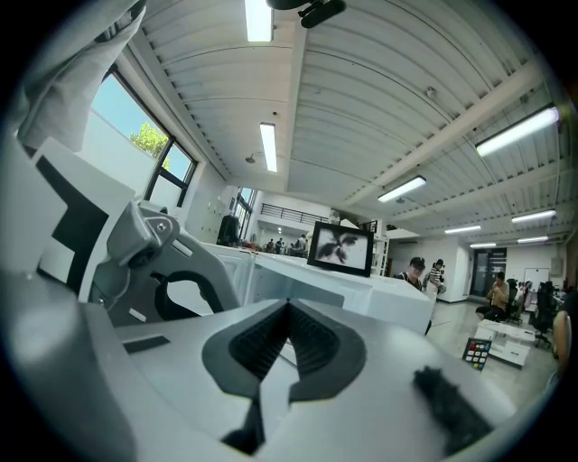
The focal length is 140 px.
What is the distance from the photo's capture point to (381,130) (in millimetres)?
1391

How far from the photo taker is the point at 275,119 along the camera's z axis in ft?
5.52

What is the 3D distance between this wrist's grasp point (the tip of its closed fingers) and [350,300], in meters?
0.18

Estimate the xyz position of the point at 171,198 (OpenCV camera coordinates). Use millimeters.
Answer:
(-2501, -664, 2303)

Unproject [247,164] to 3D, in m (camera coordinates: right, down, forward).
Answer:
(-1.054, -1.621, 3.086)

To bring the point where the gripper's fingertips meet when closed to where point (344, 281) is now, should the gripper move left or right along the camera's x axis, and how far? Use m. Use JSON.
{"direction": "right", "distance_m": 0.107}

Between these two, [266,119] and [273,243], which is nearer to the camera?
[266,119]

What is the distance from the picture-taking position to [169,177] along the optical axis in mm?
2097

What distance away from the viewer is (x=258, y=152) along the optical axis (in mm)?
2538

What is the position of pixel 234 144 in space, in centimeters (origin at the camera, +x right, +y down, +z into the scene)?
(-113.1, -174.8, 240.2)

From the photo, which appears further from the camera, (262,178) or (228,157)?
(262,178)

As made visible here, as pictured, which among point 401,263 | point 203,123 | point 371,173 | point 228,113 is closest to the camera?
point 228,113

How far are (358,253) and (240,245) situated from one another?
385.2cm

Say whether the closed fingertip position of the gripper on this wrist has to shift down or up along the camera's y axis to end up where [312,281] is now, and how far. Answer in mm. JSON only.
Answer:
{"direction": "down", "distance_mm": 52}

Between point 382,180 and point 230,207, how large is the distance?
152.69 inches

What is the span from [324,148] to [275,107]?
102.3 centimetres

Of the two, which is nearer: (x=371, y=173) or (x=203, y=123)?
(x=203, y=123)

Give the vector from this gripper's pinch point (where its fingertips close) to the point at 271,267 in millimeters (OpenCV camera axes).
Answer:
(-42, 46, 246)

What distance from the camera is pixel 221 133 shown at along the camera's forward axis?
2104 mm

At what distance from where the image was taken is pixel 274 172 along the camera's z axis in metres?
3.21

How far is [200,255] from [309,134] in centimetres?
233.3

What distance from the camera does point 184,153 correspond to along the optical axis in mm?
2279

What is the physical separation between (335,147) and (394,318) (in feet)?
8.03

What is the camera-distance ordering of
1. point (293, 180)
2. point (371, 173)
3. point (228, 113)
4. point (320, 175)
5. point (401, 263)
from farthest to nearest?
point (401, 263)
point (293, 180)
point (320, 175)
point (371, 173)
point (228, 113)

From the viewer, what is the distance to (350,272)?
11.25 inches

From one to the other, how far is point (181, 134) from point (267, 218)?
282.8 cm

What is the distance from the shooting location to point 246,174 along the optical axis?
358.6cm
